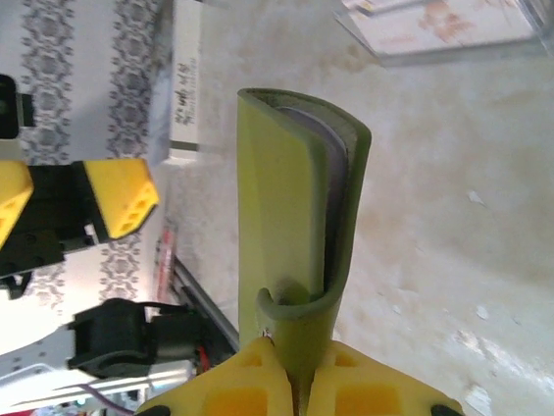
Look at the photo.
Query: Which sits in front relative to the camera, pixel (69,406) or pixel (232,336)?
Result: Pixel (232,336) is closer to the camera.
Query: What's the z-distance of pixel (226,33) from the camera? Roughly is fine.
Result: Somewhere near 490 mm.
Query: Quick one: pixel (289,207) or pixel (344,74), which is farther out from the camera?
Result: Pixel (344,74) is farther.
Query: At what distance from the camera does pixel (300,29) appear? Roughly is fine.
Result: I'd say 335 mm.
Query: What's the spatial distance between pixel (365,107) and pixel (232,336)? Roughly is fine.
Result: Somewhere around 301 mm.
